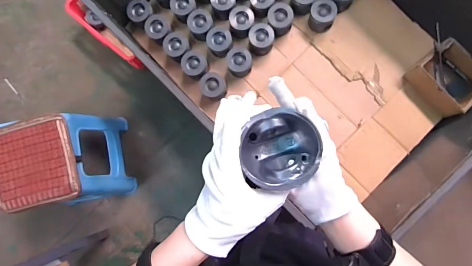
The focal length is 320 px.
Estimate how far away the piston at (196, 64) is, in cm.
110.9
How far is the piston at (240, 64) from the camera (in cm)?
110.8
